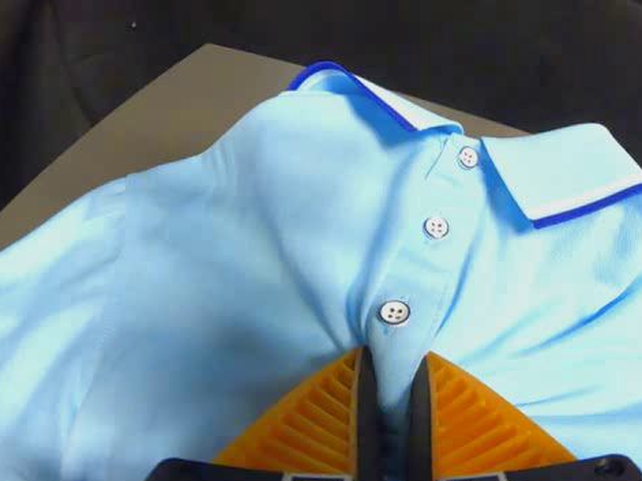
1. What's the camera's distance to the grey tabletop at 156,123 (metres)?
0.257 metres.
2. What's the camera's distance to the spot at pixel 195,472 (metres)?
0.078 metres.
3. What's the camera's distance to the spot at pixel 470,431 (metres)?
0.101 metres.
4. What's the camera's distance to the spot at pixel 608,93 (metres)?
0.592 metres.
